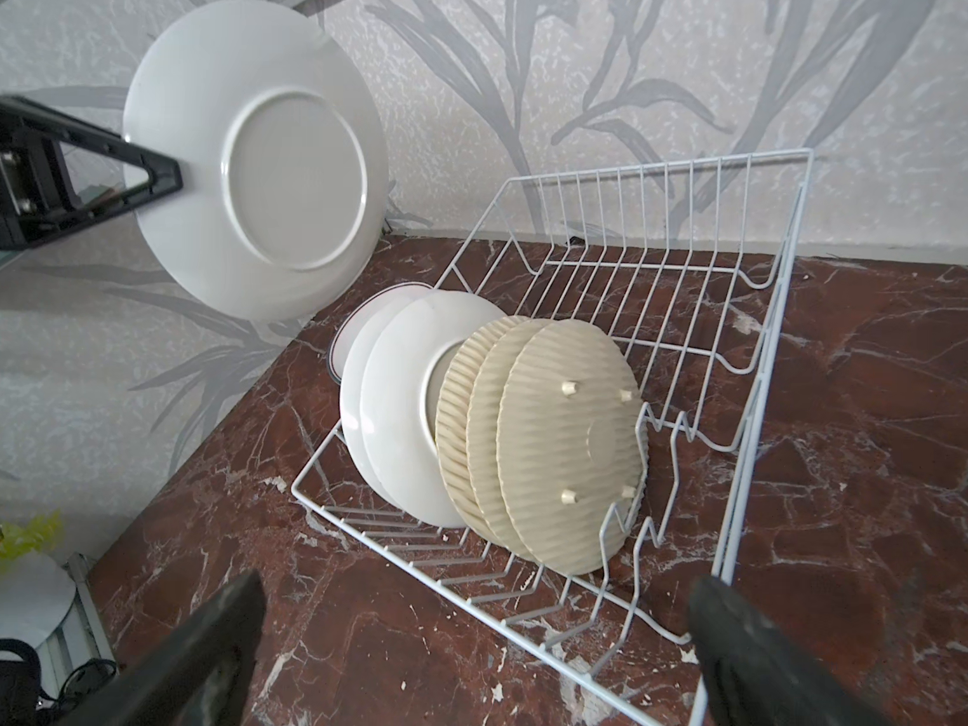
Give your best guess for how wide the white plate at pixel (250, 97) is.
138 mm

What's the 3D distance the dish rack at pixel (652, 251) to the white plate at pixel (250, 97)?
474 mm

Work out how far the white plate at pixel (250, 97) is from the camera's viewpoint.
258 mm

